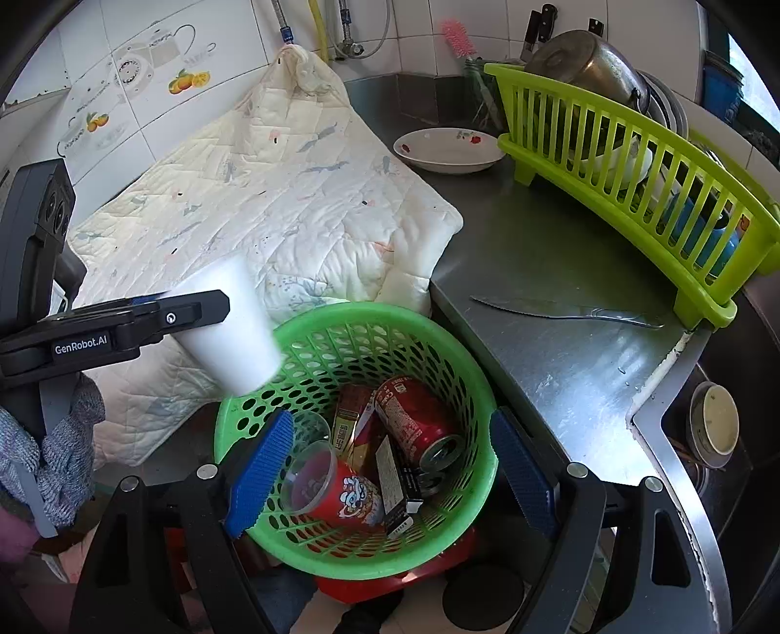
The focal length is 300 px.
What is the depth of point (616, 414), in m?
0.188
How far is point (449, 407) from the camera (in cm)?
33.3
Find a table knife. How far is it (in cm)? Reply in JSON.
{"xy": [560, 307], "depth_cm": 25.2}
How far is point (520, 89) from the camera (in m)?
0.257
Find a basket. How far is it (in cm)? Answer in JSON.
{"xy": [313, 327], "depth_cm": 32.6}
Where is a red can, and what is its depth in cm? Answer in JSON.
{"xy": [418, 424], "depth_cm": 29.2}
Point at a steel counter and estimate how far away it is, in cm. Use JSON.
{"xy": [535, 245], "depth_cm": 30.1}
